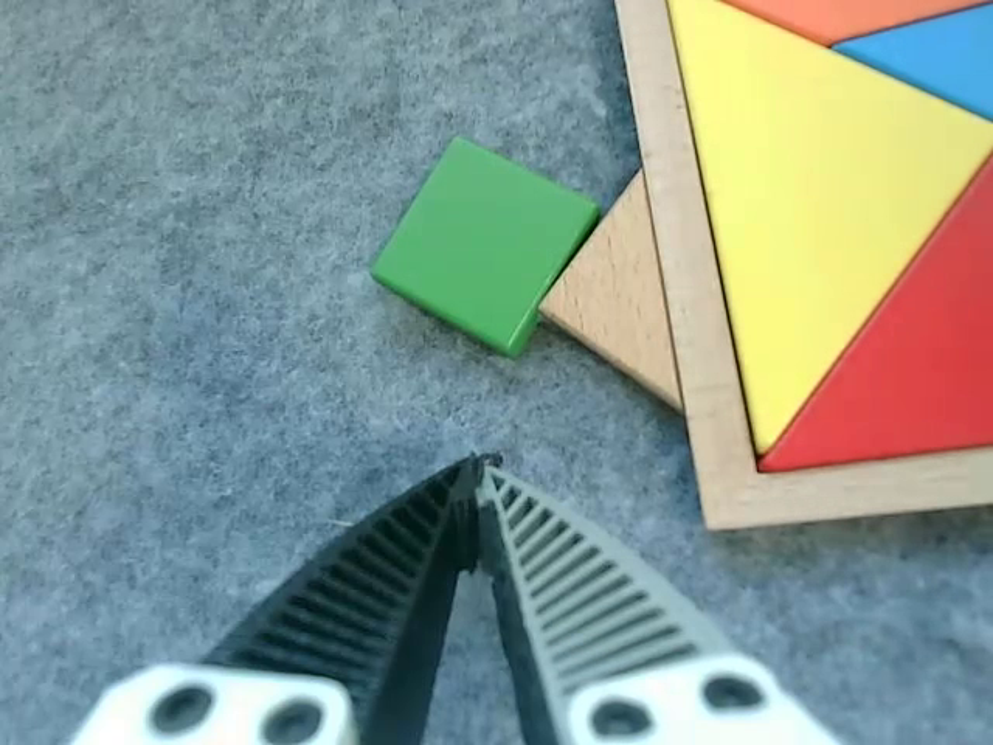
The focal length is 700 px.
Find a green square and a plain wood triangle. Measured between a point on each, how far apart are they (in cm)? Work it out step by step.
Green square: pixel (487, 233), depth: about 14.5 cm
Plain wood triangle: pixel (608, 295), depth: about 13.8 cm
Difference across the image: about 2.8 cm
Depth difference = 14.5 - 13.8 = 0.7 cm
Total distance = sqrt(difference across the image^2 + depth difference^2) = sqrt(2.8^2 + 0.7^2) = 2.9 cm
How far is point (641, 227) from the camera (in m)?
0.14
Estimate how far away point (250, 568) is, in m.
0.16
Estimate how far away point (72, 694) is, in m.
0.16
